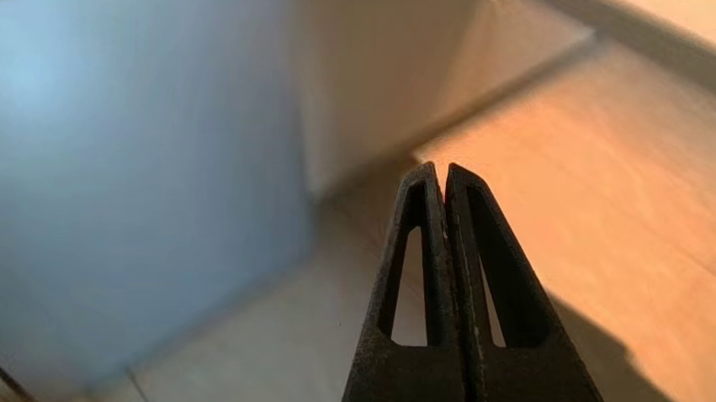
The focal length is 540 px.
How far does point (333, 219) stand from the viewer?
4.674ft

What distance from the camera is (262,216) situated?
1.134m

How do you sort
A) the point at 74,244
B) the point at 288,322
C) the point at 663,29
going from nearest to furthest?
1. the point at 663,29
2. the point at 74,244
3. the point at 288,322

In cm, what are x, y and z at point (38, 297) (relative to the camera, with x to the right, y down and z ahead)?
(-49.7, 15.0, 88.4)

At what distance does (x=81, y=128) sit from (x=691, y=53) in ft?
2.418

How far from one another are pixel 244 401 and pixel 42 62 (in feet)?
2.416

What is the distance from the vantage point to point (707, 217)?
4.750 ft

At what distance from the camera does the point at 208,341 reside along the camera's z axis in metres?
1.205

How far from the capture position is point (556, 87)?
1826mm

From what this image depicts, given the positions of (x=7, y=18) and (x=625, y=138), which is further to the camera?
(x=625, y=138)

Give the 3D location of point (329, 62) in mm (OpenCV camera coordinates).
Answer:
(-56, -275, 1087)

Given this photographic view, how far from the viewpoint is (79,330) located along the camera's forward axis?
98.6 cm

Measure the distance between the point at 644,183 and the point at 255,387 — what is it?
1.199 metres

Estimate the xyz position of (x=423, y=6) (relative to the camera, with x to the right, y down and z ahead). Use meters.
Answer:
(0.143, -0.426, 1.181)

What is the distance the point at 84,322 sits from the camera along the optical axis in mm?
981

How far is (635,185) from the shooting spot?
1529 millimetres

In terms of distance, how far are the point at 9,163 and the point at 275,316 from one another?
65.6 centimetres

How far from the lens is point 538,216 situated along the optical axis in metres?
1.450

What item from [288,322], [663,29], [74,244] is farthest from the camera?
[288,322]

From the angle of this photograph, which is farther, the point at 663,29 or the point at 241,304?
the point at 241,304

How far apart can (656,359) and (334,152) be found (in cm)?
87.0

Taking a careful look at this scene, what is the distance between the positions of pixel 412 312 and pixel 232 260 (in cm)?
40.8
